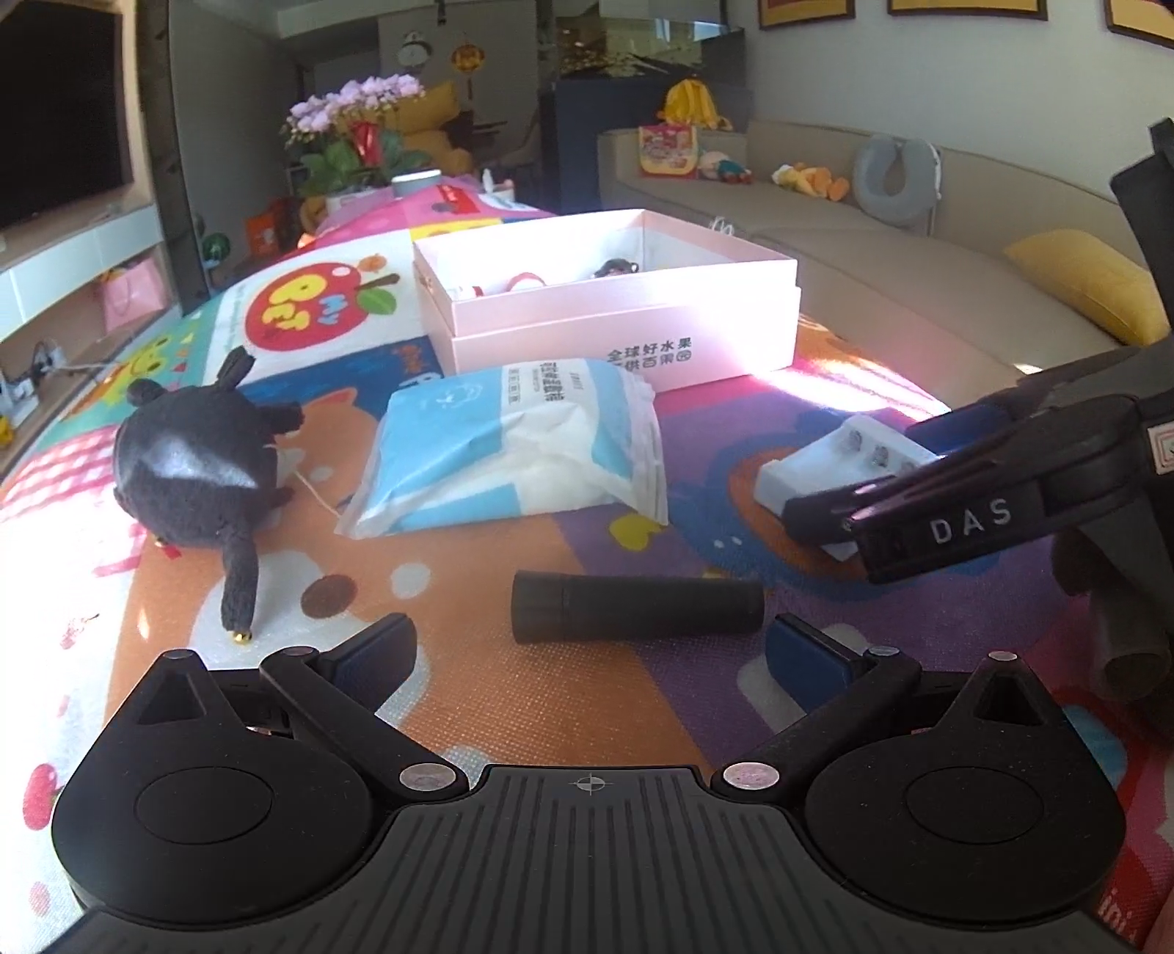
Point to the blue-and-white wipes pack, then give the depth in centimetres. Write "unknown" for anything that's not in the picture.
<514, 441>, 19.1cm
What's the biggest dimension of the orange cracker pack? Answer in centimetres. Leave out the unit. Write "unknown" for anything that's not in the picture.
unknown
